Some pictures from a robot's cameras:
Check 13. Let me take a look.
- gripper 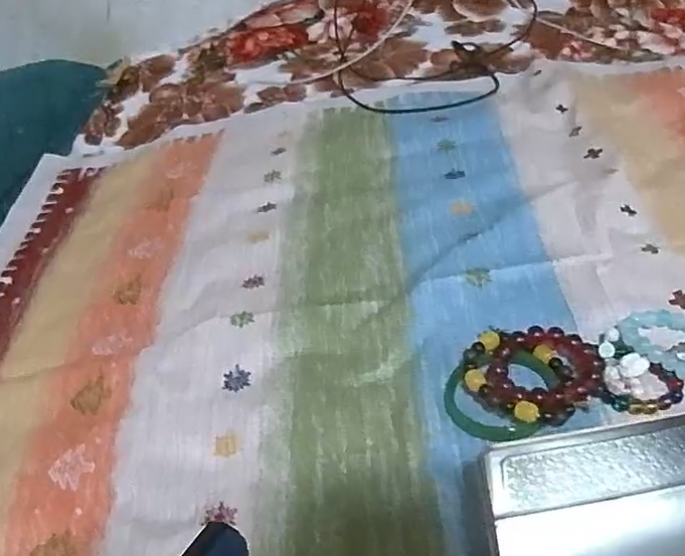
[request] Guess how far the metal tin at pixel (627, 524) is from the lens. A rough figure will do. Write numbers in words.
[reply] two hundred eighty millimetres
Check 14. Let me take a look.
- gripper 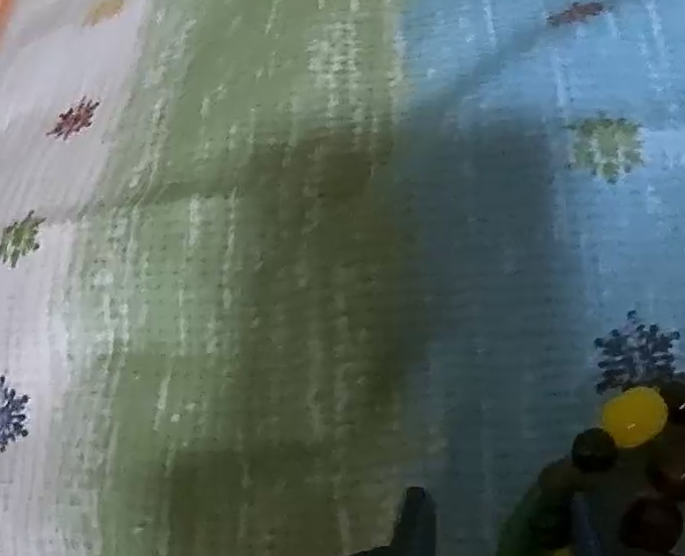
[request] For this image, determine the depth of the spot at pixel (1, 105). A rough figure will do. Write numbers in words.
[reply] two hundred forty-seven millimetres
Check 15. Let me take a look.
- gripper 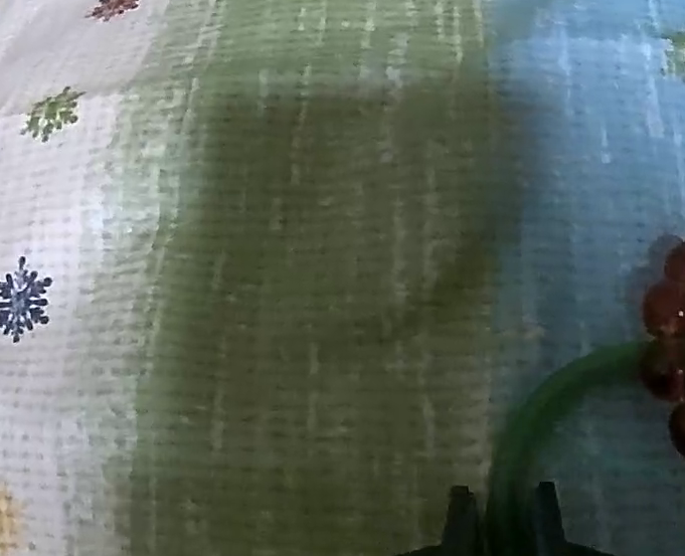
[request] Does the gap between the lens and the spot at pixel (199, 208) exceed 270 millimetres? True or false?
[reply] false
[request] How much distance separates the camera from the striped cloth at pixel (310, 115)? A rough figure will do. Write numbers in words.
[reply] one hundred sixty-one millimetres
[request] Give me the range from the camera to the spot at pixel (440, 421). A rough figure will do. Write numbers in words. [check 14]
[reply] one hundred thirty-nine millimetres
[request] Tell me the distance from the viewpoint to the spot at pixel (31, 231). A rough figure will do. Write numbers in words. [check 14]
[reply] two hundred one millimetres
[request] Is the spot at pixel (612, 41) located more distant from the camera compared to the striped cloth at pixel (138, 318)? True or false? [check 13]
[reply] true
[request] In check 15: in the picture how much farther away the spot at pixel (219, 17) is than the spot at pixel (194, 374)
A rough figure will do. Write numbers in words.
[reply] forty-six millimetres
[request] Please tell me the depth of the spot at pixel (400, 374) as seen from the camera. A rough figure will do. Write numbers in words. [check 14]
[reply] one hundred forty-seven millimetres
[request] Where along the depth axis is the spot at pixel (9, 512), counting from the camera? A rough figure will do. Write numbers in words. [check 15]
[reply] one hundred thirty-five millimetres
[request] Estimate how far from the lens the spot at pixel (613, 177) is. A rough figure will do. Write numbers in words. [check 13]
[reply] five hundred thirty-eight millimetres
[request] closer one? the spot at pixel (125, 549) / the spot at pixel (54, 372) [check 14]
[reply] the spot at pixel (125, 549)
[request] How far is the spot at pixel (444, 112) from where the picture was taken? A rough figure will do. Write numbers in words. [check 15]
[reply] one hundred fifty-three millimetres
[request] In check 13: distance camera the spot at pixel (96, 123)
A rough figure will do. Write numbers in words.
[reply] nine hundred thirty-six millimetres
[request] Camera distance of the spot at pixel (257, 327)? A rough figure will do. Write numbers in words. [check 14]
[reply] one hundred sixty-two millimetres
